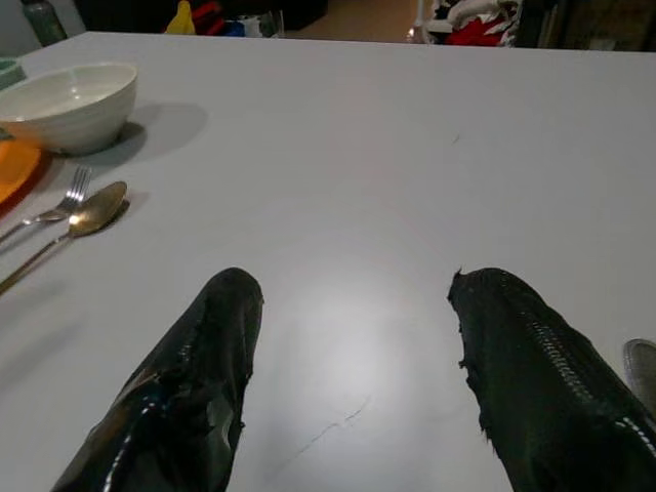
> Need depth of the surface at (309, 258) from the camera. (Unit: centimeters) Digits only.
28.6
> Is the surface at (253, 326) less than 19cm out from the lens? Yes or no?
Yes
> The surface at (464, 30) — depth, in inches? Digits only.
57.4
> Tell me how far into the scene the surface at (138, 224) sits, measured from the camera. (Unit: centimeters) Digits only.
33.4
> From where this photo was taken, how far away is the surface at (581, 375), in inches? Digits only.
2.5
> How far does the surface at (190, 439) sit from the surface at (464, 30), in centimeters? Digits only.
166.7
